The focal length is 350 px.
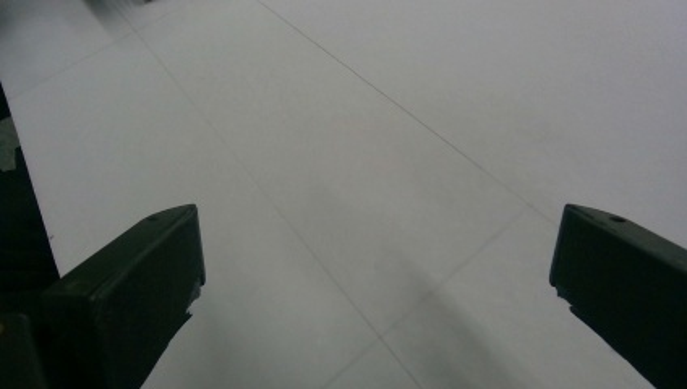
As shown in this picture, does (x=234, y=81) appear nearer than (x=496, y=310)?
No

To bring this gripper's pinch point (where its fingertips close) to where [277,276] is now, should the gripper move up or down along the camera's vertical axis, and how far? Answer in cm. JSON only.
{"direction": "down", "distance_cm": 2.9}

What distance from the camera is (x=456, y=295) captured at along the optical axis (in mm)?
147

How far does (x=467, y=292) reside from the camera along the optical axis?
148 mm

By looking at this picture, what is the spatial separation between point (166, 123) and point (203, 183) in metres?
0.060

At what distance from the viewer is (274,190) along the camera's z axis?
0.613 ft

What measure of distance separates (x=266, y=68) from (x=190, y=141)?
0.233 ft

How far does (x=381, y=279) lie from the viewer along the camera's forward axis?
155mm

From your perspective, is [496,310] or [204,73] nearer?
[496,310]

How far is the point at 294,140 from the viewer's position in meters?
0.202

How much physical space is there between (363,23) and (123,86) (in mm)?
176

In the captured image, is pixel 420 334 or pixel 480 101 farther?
pixel 480 101

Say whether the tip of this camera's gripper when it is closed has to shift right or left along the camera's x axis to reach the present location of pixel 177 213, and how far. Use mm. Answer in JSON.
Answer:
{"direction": "left", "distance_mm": 49}

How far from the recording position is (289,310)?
0.154 m

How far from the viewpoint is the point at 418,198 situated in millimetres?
172

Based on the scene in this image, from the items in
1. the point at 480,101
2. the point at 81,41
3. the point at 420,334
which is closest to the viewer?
the point at 420,334

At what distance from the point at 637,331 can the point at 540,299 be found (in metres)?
0.077

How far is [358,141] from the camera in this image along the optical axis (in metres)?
0.195

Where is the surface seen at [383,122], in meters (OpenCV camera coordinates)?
(0.023, -0.041, 0.200)

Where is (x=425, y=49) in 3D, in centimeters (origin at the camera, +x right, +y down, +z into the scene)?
(5.3, -9.3, 22.4)

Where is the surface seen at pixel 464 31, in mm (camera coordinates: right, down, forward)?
(80, -107, 228)

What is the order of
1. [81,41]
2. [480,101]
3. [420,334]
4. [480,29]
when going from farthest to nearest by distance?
[81,41]
[480,29]
[480,101]
[420,334]

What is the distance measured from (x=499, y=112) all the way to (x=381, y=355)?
5.50 inches

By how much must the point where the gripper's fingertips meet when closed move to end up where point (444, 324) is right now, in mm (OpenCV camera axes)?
(33, 44, 30)

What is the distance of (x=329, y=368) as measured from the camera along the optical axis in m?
0.140

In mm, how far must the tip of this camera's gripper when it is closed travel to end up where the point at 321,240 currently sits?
61

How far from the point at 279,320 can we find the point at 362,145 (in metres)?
0.099
